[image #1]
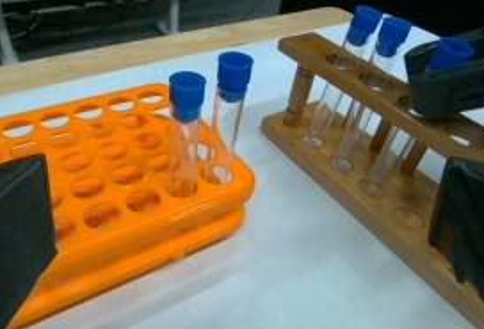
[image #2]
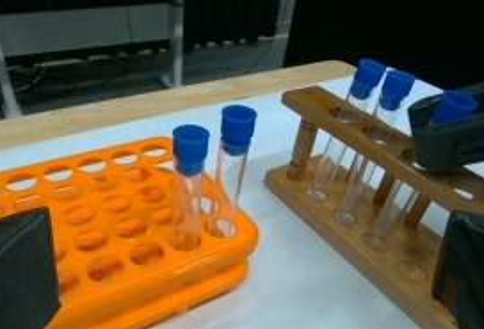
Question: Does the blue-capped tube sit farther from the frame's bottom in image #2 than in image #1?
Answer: no

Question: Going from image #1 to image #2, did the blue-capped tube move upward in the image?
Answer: no

